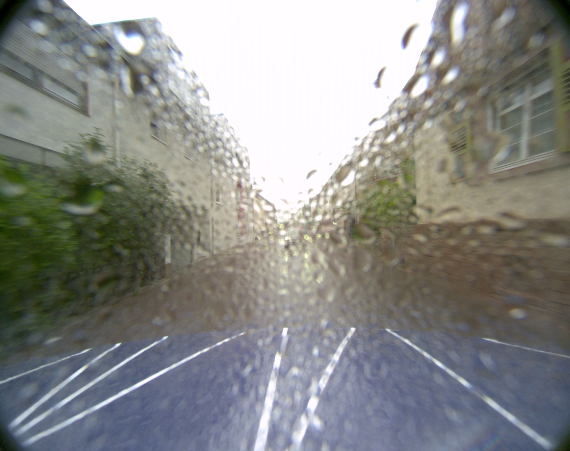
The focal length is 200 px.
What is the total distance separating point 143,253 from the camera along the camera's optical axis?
492 cm

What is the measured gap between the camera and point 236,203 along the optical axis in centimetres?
1717

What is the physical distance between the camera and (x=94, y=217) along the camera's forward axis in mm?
4283

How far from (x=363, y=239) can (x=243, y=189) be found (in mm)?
11394

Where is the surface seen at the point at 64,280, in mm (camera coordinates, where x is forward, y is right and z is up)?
(3014, -3344, -796)

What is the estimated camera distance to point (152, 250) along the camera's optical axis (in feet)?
18.1

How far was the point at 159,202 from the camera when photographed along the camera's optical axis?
5.15 m

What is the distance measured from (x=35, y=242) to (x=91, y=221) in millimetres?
1458

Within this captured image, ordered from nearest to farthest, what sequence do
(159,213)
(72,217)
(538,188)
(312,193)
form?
(538,188), (72,217), (159,213), (312,193)

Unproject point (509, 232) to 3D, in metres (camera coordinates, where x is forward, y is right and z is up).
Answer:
(3.23, 3.59, -0.08)

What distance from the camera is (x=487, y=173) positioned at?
3634 millimetres

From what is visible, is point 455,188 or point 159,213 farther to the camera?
point 159,213

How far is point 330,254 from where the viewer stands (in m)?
11.4

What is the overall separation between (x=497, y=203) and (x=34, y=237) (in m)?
6.97

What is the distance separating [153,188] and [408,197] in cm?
699

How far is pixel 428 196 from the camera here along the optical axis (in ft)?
16.2

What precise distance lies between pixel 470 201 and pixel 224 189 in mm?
12994

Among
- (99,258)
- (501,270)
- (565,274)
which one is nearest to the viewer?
(565,274)

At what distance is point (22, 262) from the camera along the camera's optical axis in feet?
8.22

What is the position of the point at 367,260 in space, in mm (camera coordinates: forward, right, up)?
(8795, 3570, -1448)

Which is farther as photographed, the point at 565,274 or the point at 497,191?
the point at 497,191

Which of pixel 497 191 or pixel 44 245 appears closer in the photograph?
pixel 44 245

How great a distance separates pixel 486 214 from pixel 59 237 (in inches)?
268
